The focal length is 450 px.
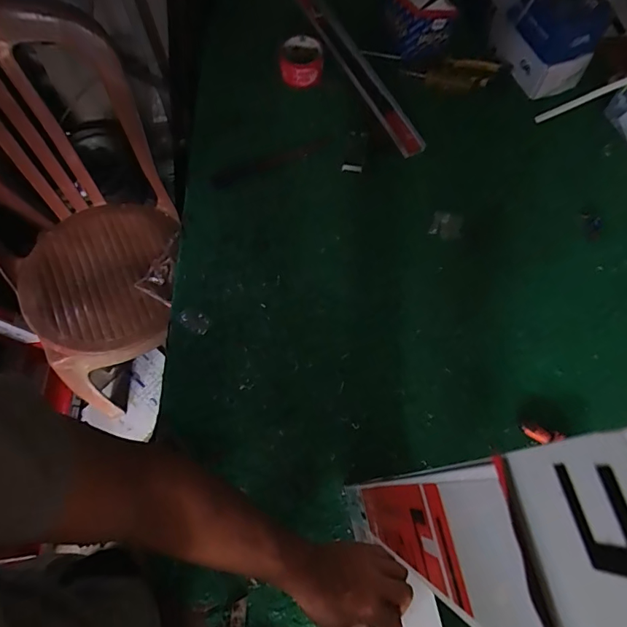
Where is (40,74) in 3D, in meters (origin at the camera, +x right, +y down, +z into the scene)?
(-0.742, -0.649, 1.216)

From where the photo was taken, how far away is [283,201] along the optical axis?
0.77m

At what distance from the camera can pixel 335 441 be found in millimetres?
628

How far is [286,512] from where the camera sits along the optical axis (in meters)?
0.59

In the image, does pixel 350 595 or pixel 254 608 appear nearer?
pixel 350 595

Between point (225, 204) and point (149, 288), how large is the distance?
0.961 feet

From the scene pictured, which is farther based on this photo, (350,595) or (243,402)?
(243,402)

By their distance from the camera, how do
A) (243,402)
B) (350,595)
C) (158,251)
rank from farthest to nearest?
(158,251) → (243,402) → (350,595)

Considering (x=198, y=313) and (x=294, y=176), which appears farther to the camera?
(x=294, y=176)

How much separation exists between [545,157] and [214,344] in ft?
2.21

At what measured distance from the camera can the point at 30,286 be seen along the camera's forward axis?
0.94 m

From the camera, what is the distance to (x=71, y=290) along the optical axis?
38.23 inches

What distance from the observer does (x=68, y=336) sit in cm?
89.6

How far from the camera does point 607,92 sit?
79.0 centimetres

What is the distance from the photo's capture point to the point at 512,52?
84.1 centimetres

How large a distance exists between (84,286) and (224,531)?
2.461 feet

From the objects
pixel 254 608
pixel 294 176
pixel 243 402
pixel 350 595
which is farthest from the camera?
pixel 294 176

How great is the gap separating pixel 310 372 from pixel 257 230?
0.26 metres

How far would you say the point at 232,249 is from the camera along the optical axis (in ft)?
2.43

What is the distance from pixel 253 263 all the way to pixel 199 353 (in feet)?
0.57

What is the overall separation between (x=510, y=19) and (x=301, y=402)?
797 mm

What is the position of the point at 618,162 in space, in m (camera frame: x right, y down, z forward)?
(0.540, -0.267, 0.792)

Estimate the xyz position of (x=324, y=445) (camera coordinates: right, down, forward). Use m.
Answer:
(0.016, 0.184, 0.627)
